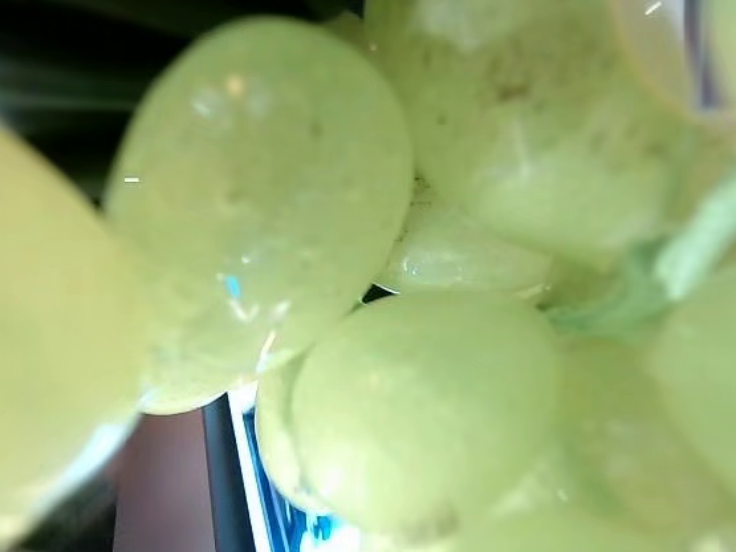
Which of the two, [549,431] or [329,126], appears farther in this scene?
[329,126]

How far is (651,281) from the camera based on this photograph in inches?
2.56

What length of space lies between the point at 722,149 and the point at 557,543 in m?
0.065

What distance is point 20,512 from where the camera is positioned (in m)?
0.036

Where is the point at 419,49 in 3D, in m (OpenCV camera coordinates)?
(0.010, -0.043, 0.082)

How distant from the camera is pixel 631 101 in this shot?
0.066 meters

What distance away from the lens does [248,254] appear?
0.055 m

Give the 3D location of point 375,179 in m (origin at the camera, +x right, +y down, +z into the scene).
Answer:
(0.002, -0.018, 0.081)

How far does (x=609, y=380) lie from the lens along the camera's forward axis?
0.048m

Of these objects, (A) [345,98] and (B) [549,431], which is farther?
(A) [345,98]

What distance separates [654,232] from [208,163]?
0.071 metres

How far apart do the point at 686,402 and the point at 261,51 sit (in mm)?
73

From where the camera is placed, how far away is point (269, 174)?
72 mm

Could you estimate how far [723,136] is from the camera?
0.063 metres

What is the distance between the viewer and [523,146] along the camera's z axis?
0.214 feet

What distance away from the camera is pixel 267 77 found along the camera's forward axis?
67 mm

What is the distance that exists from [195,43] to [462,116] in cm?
4.7

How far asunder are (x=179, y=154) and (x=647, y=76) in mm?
74

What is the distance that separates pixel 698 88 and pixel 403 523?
6.7 centimetres

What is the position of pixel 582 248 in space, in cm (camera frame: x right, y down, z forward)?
(3.1, -0.4, 6.2)
